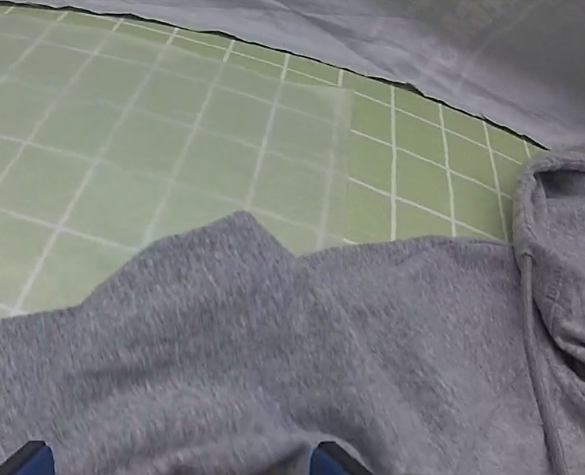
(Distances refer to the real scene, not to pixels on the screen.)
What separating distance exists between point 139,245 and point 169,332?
0.061m

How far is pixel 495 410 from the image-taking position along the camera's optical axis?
0.236 meters

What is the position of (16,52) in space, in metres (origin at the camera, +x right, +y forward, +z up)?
(-0.159, 0.314, 0.117)

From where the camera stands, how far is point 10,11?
1.130ft

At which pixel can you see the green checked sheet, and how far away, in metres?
(41, 152), 0.265 metres

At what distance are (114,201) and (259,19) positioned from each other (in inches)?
8.10

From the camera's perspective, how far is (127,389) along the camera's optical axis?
0.187m

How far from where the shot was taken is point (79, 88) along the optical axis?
0.306 metres

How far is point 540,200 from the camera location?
1.071 feet

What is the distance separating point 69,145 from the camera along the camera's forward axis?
274mm

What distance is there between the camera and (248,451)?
179 mm

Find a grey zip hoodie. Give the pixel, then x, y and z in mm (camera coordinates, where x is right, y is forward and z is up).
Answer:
(261, 340), at (-11, 207, -37)

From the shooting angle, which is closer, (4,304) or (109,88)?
(4,304)

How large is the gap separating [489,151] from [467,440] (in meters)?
0.238

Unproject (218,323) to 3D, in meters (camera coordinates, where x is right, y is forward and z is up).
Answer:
(-0.026, 0.206, -0.031)

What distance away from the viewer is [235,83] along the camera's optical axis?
1.150ft

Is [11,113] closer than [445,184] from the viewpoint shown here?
Yes

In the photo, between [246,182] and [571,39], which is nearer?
[246,182]

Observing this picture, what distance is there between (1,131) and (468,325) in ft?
0.805
